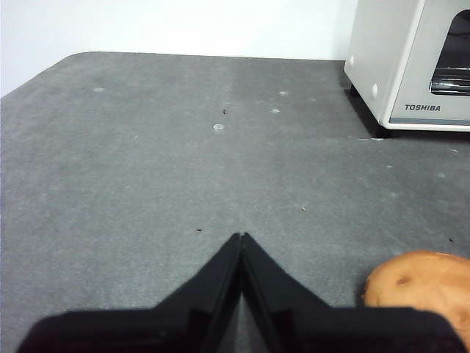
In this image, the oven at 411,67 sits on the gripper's right.
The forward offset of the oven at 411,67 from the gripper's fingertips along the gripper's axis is 27.7 cm.
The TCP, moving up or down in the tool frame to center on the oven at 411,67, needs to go 5.5 cm up.
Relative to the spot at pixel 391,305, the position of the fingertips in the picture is higher.
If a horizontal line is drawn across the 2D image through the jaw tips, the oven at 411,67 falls above it.
